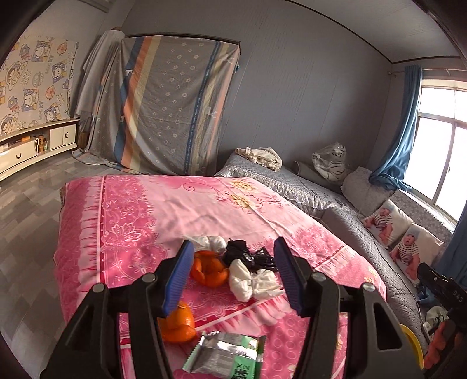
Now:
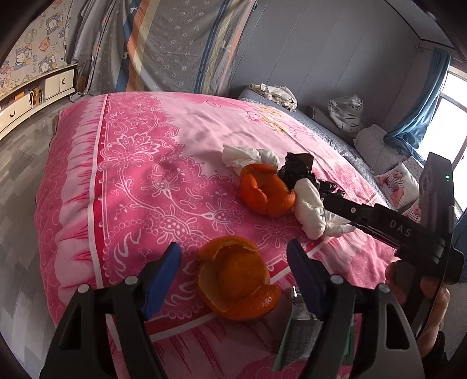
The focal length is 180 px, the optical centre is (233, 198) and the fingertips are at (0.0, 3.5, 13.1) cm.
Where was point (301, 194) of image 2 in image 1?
[232, 271]
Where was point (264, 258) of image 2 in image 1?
[200, 313]
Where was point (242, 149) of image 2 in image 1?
[195, 239]
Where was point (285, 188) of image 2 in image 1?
[221, 268]
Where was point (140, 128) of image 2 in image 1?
[127, 218]
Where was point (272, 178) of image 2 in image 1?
[212, 261]
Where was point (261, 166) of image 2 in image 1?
[206, 252]
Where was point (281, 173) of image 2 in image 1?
[222, 256]
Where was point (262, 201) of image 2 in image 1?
[202, 278]
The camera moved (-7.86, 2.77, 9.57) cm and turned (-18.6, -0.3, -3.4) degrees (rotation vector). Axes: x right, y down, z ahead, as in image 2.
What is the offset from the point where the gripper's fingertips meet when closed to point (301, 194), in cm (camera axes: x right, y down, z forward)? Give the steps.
Same point in image 1: (232, 271)
Lens distortion: too large to triangulate
Depth by eye ~ 18.4 cm
Right of the camera ~ 7.3 cm
Down from the camera ~ -0.5 cm
From the fingertips = (right, down, depth) - fingertips = (7.3, -0.5, 18.4) - (0.0, 3.5, 13.1) = (7.3, -4.0, 5.3) cm
Would closing now pinch that exact spot? no
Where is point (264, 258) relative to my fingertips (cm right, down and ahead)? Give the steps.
Same point in image 1: (200, 313)
Lens distortion: too large to triangulate
Depth by eye ~ 15.2 cm
Right of the camera ~ 2.7 cm
Down from the camera ~ 5.3 cm
From the fingertips = (right, down, depth) - fingertips = (2.7, 5.3, 15.2) - (0.0, 3.5, 13.1) = (2.7, 1.8, 2.1) cm
Would closing now pinch that exact spot? no
